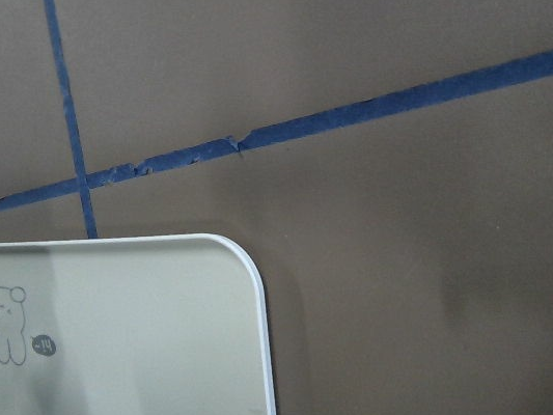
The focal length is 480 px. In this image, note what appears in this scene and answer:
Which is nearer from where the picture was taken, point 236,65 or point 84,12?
point 236,65

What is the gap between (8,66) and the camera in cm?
35.7

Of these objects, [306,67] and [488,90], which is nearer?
[488,90]

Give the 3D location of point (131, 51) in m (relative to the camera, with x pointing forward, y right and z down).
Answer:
(0.296, -0.088, -0.095)

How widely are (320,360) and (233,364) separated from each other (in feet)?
0.180

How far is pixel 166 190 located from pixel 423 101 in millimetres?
159

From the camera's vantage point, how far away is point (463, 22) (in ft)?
0.660

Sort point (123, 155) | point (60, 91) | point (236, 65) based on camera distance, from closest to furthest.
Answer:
point (236, 65) → point (123, 155) → point (60, 91)

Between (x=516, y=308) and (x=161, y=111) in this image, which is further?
(x=161, y=111)

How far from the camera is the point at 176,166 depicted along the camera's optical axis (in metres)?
0.286

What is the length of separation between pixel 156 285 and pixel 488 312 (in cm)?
19.3

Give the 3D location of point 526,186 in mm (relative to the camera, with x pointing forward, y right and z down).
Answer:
(195, 104, -9)

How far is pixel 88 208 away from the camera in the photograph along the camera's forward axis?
0.328m

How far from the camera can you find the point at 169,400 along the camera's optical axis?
305 mm

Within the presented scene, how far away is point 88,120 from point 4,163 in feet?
0.323

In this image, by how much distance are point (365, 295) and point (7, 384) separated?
0.321 metres

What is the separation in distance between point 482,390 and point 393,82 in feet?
0.476

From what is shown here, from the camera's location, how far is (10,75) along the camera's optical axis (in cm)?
35.7

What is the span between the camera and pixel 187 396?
29.7 cm

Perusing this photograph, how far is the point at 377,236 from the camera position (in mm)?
229

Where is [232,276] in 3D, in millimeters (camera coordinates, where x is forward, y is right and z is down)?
(271, -24, 39)

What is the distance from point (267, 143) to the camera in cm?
25.5

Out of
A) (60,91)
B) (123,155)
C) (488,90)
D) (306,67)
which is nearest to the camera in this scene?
(488,90)
